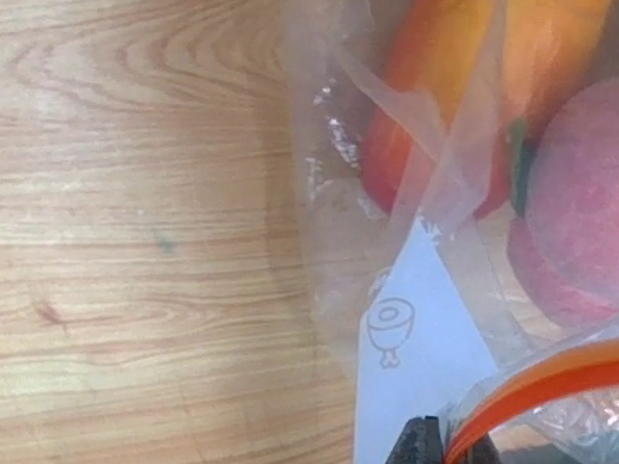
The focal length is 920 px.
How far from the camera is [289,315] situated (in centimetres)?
33.2

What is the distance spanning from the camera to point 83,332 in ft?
1.055

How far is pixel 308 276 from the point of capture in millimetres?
328

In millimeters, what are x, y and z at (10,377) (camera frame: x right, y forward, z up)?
(-99, 323, -50)

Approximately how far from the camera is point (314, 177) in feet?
1.030

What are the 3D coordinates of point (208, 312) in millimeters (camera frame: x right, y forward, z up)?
(-34, 326, -29)

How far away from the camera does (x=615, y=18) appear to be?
261 millimetres

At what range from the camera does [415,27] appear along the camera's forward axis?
0.870 ft

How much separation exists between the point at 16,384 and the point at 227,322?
0.239ft

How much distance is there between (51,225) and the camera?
30.7 centimetres

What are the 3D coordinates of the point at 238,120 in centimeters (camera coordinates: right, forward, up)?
(-2.1, 30.5, 3.5)

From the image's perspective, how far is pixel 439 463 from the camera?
11.6 centimetres

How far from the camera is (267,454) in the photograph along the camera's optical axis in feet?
1.150

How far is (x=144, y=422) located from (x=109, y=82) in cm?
12.1
